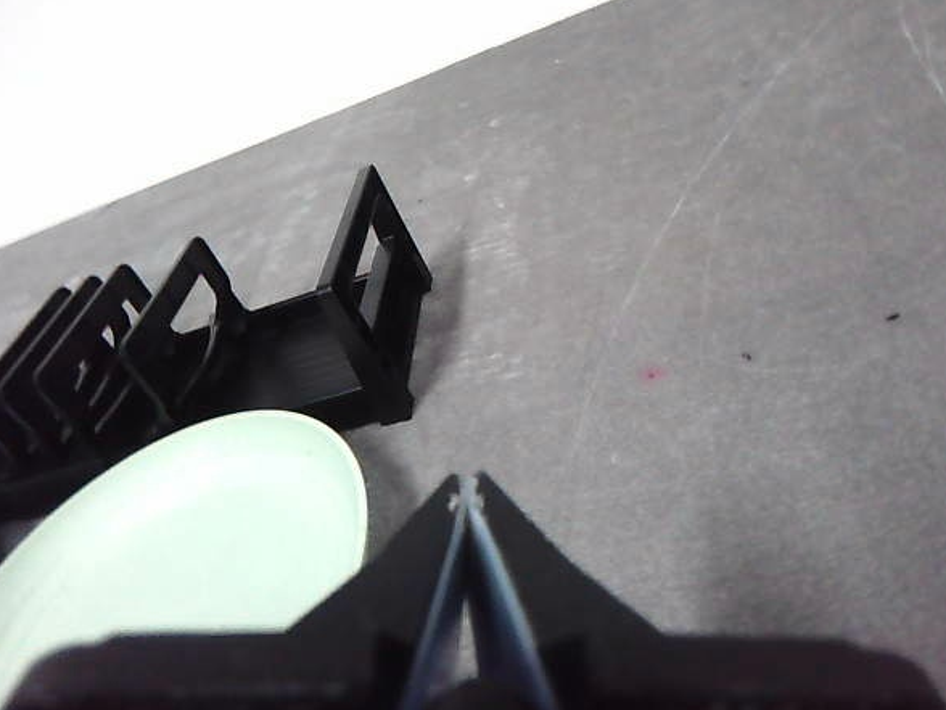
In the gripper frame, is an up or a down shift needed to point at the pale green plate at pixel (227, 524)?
down
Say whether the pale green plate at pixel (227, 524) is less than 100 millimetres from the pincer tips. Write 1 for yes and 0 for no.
0
